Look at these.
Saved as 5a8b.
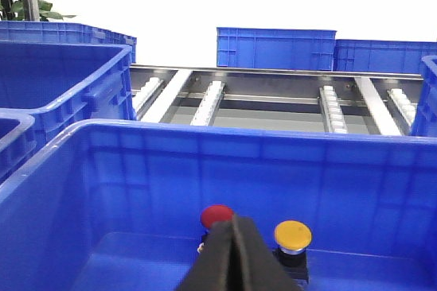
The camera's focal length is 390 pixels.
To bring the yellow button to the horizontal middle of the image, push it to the left.
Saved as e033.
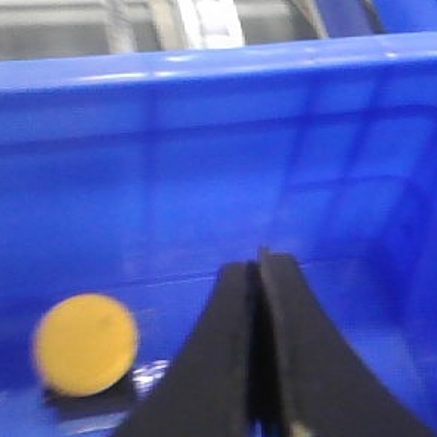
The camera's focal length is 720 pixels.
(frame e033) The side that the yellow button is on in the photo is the left.
